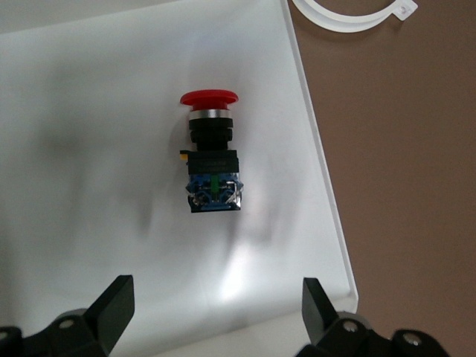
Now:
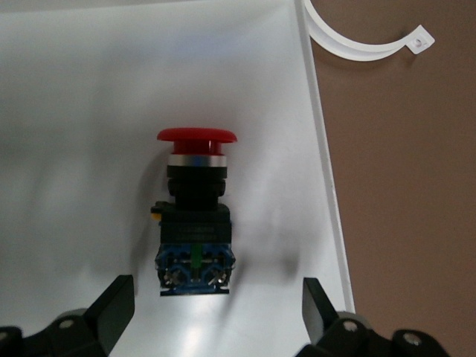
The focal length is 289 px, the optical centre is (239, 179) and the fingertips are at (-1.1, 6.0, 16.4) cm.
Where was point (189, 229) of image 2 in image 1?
[208, 163]
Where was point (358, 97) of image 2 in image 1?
[350, 65]
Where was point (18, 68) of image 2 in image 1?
[71, 63]
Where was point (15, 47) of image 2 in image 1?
[67, 49]
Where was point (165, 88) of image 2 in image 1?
[181, 66]
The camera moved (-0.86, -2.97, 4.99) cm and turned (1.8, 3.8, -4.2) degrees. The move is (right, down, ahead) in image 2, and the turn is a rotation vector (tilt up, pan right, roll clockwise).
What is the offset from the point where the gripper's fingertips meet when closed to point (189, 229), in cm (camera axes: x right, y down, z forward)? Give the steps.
Match in image 1: (208, 163)
Lens distortion: small
Without the rotation = (208, 163) rotated by (-1.8, -3.8, 4.2) degrees = (189, 169)
Disparity in y = 169 - 229 = -60 px
Pixels from centre = 169 - 179 = -10 px
Depth = (focal length * move down - pixels from centre * move ahead) / disparity = (289 * (-2.97) - (-10) * 4.99) / (-60) = (-858.33 - (-49.9)) / (-60) = -808.43 / (-60) = 13.5 cm
Right of the camera = (x - centre x) * depth / focal length = (189 - 239) * 13.5 / 289 = -2.3 cm
Down from the camera = (y - centre y) * depth / focal length = (229 - 179) * 13.5 / 289 = 2.3 cm
Offset = (right, down, depth) - fingertips = (-2.3, 2.3, 13.5) - (-1.1, 6.0, 16.4) = (-1.2, -3.7, -2.9) cm
Between the fingers? no
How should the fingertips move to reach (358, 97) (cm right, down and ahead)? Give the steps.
Match in image 1: (350, 65)
Lens distortion: small
Without the rotation = (350, 65) rotated by (-1.8, -3.8, 4.2) degrees = (335, 85)
Disparity in x = 335 - 358 = -23 px
Pixels from centre = 335 - 239 = 96 px
Depth = (focal length * move right - pixels from centre * move ahead) / disparity = (289 * (-0.86) - 96 * 4.99) / (-23) = (-248.54 - 479.04) / (-23) = -727.58 / (-23) = 31.6 cm
Right of the camera = (x - centre x) * depth / focal length = (358 - 239) * 31.6 / 289 = 13.0 cm
Down from the camera = (y - centre y) * depth / focal length = (97 - 179) * 31.6 / 289 = -9.0 cm
Offset = (right, down, depth) - fingertips = (13.0, -9.0, 31.6) - (-1.1, 6.0, 16.4) = (14.1, -15.0, 15.2) cm
Between the fingers? no
